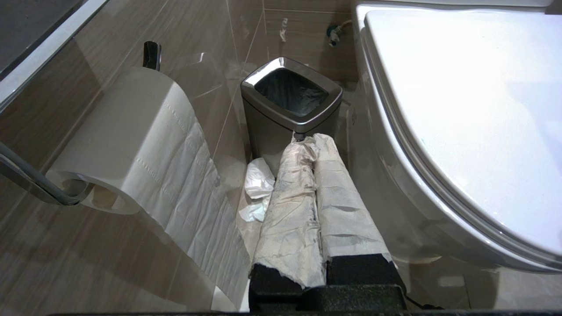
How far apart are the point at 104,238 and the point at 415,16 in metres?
0.64

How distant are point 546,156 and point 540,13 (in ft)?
1.18

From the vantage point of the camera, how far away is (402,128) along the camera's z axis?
0.43 metres

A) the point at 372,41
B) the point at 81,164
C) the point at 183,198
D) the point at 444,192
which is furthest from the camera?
the point at 372,41

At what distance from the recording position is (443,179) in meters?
0.37

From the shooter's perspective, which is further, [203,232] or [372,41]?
[372,41]

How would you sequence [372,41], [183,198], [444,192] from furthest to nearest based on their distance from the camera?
[372,41] → [444,192] → [183,198]

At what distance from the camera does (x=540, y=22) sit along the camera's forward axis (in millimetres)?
526

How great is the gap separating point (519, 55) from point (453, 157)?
26.5 centimetres

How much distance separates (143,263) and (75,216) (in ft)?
0.46

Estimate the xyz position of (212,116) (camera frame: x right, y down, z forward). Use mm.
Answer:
(-143, -92, 580)

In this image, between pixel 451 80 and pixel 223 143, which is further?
pixel 223 143

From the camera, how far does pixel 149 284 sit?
15.42 inches

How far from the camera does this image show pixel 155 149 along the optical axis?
217 millimetres

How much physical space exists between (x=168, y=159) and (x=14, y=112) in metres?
0.11

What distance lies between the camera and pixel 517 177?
359mm

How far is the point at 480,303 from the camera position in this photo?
0.66 meters

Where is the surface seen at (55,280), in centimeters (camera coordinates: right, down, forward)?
(-19.5, 10.1, 24.2)

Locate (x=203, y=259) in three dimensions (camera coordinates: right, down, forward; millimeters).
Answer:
(-96, 116, 343)

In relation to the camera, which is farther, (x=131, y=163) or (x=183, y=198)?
(x=183, y=198)

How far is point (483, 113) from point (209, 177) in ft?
1.30

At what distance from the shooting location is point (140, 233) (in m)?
0.36

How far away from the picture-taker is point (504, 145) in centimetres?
38.5
